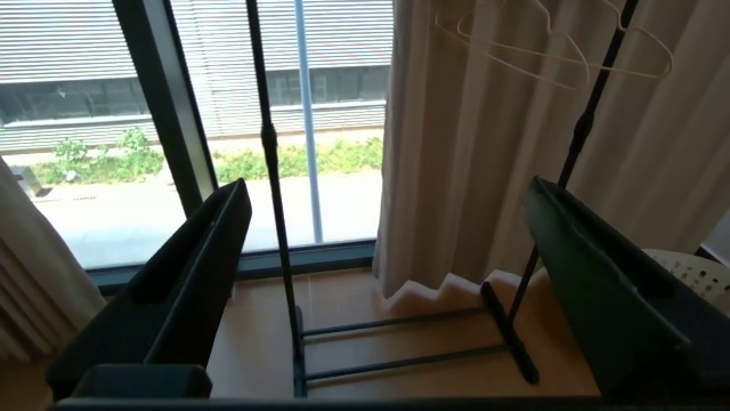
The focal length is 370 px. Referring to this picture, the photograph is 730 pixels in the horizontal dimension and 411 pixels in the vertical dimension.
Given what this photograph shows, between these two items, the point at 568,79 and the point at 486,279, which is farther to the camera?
the point at 486,279

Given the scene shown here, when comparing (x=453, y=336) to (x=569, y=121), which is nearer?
(x=569, y=121)

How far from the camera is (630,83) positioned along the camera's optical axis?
3.687 ft

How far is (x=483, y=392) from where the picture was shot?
1.245m

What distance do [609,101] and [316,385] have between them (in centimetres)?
130.7

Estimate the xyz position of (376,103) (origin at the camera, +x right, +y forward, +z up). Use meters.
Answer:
(0.051, 1.262, 0.348)

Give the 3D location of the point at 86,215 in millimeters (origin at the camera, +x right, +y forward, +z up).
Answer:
(-996, 1343, -31)

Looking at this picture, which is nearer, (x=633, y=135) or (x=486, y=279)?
(x=633, y=135)

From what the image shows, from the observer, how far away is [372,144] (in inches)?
53.53

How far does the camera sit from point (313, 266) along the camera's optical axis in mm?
1575

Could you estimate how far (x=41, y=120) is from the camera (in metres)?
1.116

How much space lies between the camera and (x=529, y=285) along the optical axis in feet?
5.261

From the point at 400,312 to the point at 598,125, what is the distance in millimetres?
951

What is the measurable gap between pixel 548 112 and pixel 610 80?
19.1cm

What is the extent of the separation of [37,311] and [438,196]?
1.364 metres

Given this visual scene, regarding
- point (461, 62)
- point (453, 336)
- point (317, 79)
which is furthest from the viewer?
point (453, 336)

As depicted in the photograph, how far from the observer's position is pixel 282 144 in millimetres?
1305

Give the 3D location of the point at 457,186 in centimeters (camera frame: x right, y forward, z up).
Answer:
(31.5, 122.9, 6.6)

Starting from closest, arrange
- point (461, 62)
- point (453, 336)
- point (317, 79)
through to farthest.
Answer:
1. point (461, 62)
2. point (317, 79)
3. point (453, 336)

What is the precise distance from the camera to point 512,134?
115.1 cm

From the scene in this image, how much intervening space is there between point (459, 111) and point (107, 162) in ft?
3.709

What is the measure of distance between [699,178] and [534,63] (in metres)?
0.923

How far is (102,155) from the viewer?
1205 mm
